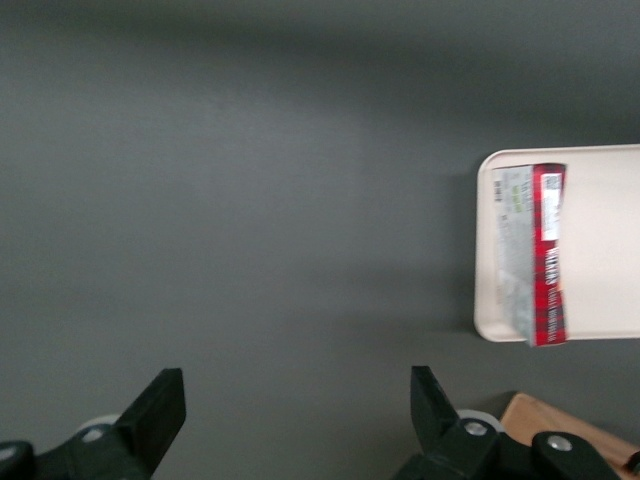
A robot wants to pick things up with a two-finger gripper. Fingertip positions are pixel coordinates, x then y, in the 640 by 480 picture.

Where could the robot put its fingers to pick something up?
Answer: [[502, 269], [564, 229]]

